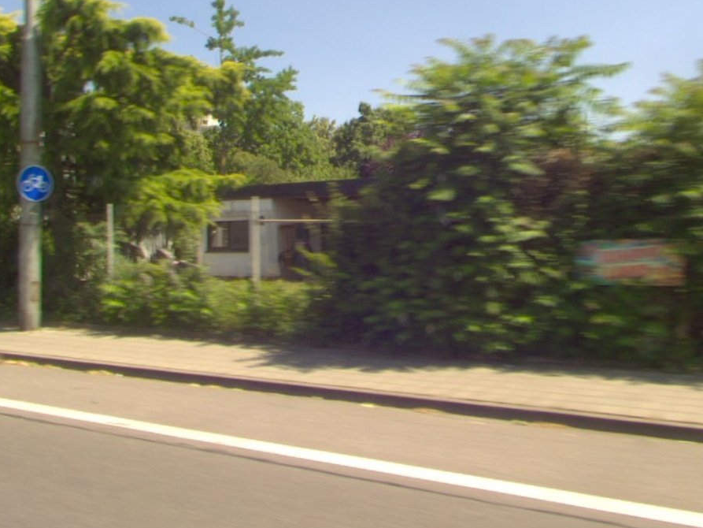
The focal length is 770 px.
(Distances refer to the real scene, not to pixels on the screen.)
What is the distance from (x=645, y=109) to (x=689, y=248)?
240cm

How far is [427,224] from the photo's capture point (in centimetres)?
1018

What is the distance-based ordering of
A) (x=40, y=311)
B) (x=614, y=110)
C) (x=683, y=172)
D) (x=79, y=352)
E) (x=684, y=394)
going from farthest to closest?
(x=40, y=311)
(x=79, y=352)
(x=614, y=110)
(x=683, y=172)
(x=684, y=394)

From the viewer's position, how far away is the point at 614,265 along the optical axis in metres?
9.20

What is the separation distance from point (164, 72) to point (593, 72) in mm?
8052

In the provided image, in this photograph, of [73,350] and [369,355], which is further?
[73,350]

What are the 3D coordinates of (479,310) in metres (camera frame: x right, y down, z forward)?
(1.63, 0.57, 9.78)

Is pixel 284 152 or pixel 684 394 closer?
pixel 684 394

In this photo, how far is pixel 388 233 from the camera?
10.6m

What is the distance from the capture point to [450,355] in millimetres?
9737

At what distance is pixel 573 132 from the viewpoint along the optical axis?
32.3 feet

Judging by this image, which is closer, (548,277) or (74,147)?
(548,277)

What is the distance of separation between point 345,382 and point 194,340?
4.00m

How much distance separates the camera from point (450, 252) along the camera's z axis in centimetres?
995

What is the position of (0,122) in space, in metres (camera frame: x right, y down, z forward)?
(-6.52, -2.53, 14.55)

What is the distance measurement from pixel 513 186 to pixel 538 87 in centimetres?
130

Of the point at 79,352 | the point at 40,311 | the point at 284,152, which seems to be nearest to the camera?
the point at 79,352

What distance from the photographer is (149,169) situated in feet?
60.8

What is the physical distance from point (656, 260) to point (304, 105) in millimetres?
58021

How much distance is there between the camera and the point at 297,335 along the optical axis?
11257 millimetres

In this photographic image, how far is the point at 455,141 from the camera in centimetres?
974

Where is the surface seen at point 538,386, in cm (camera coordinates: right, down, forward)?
(198, 124, 812)

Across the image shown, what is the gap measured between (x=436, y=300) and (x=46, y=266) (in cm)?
898
